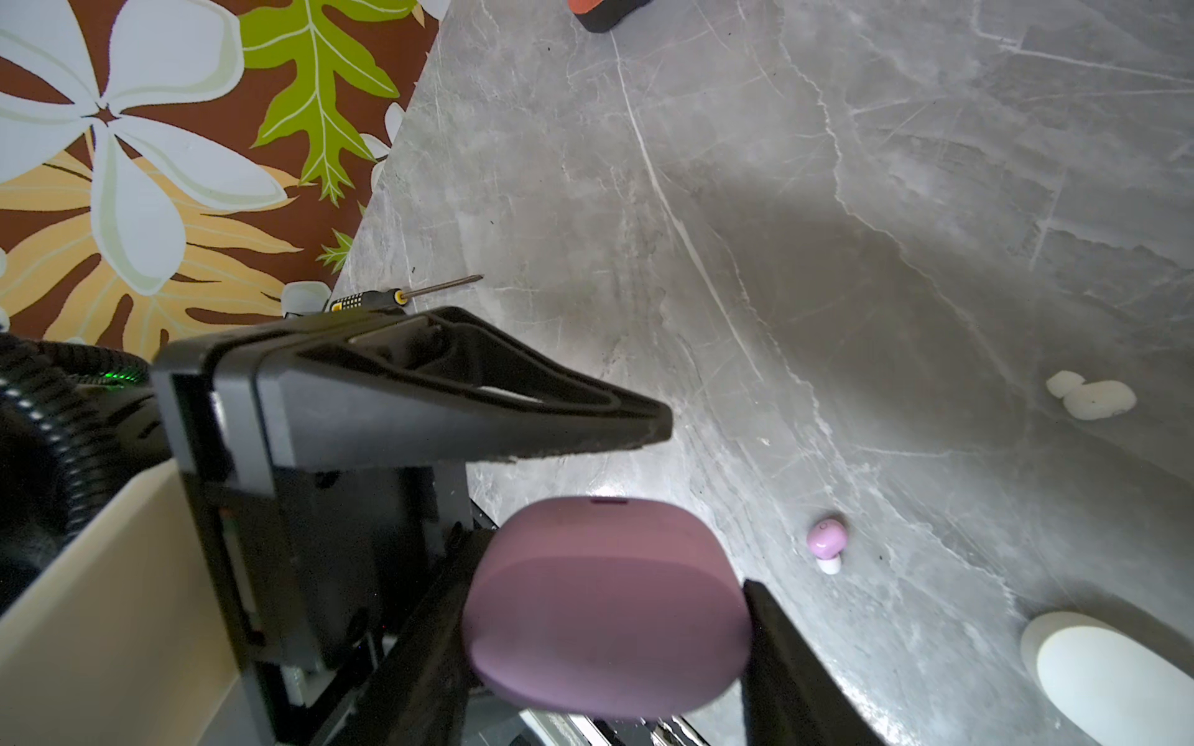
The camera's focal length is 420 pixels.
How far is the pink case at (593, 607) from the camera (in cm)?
8.5
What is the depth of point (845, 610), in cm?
23.3
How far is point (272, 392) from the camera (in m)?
0.08
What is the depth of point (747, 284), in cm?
27.7
